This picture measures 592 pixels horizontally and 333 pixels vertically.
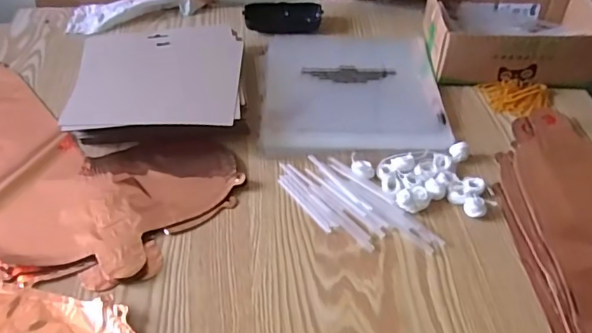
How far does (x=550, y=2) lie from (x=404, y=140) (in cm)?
30.3

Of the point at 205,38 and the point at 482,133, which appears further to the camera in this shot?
the point at 205,38

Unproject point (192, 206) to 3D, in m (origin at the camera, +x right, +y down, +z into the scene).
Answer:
(-0.104, 0.040, 0.506)

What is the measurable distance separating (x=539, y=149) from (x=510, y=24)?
20.4 cm

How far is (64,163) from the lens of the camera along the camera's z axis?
54.6cm

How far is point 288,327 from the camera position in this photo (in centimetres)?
42.6

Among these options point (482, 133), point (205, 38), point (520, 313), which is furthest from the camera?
point (205, 38)

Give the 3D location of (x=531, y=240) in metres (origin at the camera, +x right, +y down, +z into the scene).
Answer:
(0.208, 0.065, 0.491)

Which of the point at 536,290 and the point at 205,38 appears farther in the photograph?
the point at 205,38

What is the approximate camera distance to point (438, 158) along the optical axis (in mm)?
548

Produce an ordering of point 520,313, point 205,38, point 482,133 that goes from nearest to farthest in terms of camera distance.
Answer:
point 520,313 < point 482,133 < point 205,38

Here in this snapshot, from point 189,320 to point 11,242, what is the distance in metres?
0.20

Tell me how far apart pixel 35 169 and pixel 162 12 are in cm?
34.8

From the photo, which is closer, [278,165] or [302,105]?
[278,165]

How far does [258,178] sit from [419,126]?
192 mm

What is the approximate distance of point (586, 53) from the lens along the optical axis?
1.969ft

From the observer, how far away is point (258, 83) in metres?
0.64

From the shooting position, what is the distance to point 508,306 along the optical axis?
447mm

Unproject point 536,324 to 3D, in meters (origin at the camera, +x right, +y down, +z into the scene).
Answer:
(0.188, 0.124, 0.439)

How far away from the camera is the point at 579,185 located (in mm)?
538

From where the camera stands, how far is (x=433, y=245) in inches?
19.16

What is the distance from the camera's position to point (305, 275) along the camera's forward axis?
0.46m

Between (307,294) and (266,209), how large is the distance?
99 millimetres
